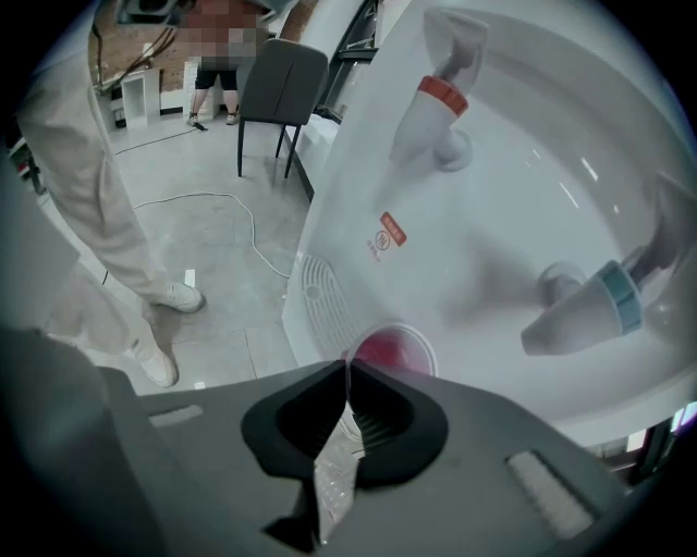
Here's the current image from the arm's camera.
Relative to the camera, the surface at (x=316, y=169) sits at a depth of 86.3cm.
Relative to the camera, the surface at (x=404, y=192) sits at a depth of 12.1cm.
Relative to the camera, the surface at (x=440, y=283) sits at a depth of 11.2cm.
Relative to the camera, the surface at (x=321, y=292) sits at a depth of 22.4cm.
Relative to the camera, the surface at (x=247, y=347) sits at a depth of 51.2cm.
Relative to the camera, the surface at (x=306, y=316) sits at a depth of 21.6cm.
